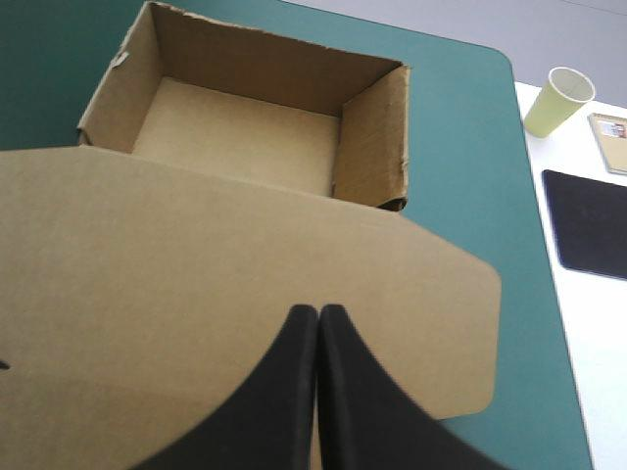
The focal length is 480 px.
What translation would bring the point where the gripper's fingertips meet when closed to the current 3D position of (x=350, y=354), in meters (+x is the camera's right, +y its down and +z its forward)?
(0.006, -0.005, -0.030)

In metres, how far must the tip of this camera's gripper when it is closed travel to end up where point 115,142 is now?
0.410

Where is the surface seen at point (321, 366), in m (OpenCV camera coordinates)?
(0.002, 0.032, 0.101)

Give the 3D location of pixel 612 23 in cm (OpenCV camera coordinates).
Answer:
(100.6, -63.5, 163.3)

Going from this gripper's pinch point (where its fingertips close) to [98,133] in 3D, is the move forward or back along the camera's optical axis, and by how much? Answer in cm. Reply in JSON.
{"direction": "forward", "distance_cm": 30.9}

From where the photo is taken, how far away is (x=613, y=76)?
1474mm

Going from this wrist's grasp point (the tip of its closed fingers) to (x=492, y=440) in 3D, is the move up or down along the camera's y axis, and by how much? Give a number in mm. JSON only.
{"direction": "down", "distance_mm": 172}

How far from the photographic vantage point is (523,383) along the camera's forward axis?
0.473 metres

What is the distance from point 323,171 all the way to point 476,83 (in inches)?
11.70

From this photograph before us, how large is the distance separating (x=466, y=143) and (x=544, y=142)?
349 mm

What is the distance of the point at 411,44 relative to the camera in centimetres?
71.7

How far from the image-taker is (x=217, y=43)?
0.515 meters

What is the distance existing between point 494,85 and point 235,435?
0.726m

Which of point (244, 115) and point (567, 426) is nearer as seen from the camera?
point (567, 426)

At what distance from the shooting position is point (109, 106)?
0.445 m

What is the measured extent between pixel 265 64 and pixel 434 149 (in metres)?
0.236

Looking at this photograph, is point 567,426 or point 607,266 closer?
point 567,426

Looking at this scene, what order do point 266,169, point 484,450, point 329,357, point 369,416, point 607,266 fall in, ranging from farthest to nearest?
point 607,266
point 266,169
point 484,450
point 329,357
point 369,416

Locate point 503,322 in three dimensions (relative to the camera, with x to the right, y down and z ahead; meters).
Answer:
(0.197, 0.114, 0.504)

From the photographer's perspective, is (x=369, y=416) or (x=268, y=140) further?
(x=268, y=140)

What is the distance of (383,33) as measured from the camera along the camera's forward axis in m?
0.717

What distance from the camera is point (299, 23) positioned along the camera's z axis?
2.266 feet

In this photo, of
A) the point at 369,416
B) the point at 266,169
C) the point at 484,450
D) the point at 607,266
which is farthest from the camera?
the point at 607,266

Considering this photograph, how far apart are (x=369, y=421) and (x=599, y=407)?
0.701 meters

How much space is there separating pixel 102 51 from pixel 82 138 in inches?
8.98

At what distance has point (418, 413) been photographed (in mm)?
74

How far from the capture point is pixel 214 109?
1.876 ft
